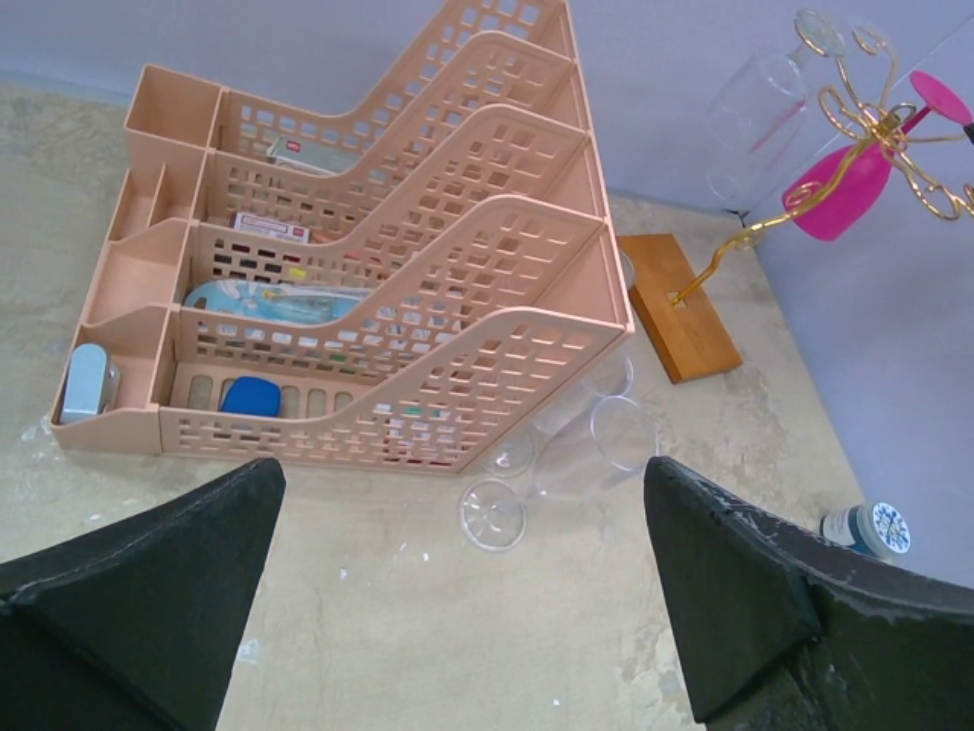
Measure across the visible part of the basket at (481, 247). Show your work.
True size ≈ 39.4 cm
Opposite edges: (80, 315), (605, 205)
Size in the image = sqrt((605 - 80)^2 + (315 - 205)^2) = 536 px
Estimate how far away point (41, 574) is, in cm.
7.5
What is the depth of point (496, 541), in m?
0.544
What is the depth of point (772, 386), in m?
0.817
